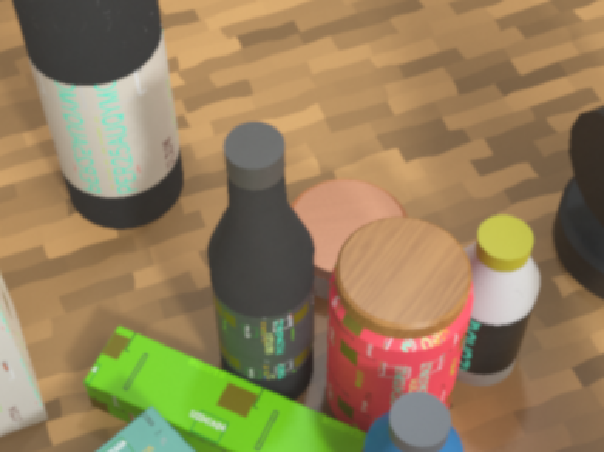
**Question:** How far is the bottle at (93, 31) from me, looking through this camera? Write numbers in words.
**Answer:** Twenty-four inches.

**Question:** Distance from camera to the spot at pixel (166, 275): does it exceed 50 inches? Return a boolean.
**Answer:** False

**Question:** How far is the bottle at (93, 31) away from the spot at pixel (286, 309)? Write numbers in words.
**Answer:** Eight inches.

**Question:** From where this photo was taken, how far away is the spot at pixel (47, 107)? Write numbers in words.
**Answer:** Twenty-seven inches.

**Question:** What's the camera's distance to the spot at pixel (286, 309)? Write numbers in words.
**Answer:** Twenty-four inches.

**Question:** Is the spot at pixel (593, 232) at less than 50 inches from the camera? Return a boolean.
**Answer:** True

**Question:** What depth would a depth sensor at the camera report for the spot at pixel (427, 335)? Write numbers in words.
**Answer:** Twenty-three inches.

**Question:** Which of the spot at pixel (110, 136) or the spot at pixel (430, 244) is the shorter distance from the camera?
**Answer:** The spot at pixel (430, 244).

